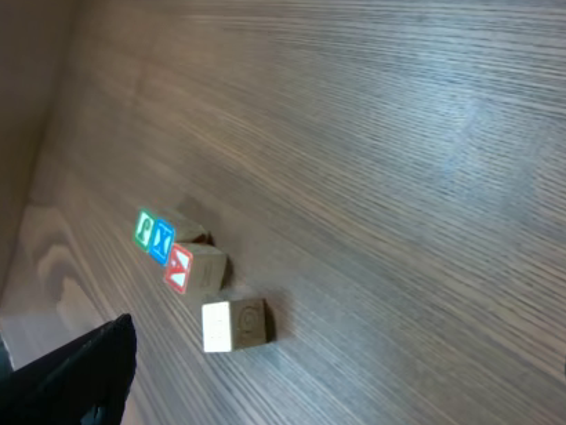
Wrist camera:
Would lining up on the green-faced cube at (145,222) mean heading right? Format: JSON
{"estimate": false}

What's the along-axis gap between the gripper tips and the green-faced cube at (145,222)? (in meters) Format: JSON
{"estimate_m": 0.236}

